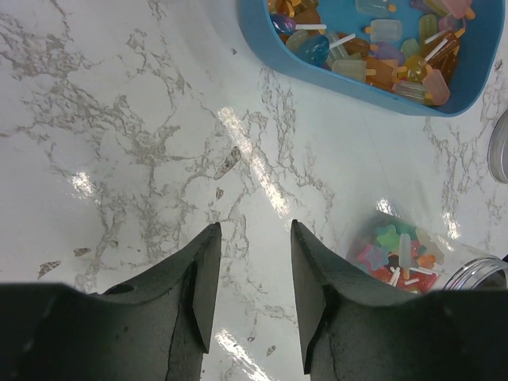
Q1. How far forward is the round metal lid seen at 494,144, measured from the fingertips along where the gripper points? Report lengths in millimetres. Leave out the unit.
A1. 155

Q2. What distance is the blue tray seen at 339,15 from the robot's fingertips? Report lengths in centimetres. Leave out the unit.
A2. 16.3

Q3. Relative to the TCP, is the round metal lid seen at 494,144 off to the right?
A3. yes

